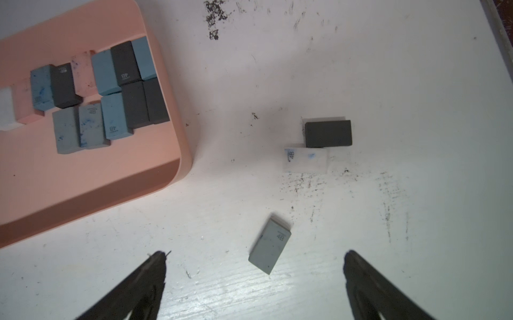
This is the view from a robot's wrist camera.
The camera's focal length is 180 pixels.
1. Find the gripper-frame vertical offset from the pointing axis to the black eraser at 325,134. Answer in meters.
Up 0.026 meters
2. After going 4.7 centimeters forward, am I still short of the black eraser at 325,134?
Yes
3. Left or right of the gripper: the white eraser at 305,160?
Right
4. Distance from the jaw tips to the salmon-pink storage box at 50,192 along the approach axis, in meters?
Roughly 0.103 meters
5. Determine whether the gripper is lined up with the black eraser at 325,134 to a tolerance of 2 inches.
No
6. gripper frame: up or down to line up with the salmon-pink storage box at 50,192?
Down
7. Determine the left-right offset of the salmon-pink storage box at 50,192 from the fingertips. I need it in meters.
Left 0.235 meters
